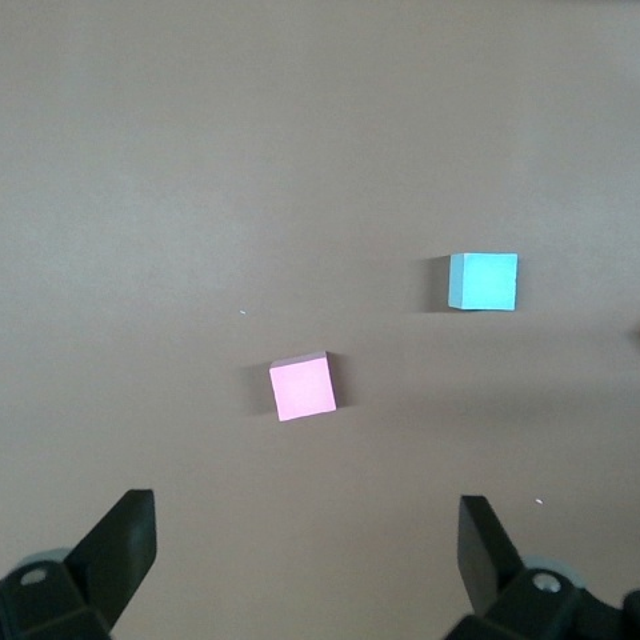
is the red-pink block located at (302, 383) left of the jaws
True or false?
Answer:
True.
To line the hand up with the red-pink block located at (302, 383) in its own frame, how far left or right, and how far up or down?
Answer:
1.3 inches to the left / 1.4 inches down.
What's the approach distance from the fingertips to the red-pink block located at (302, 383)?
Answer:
~15.7 inches.
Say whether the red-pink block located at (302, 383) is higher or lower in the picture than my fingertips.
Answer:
Higher.
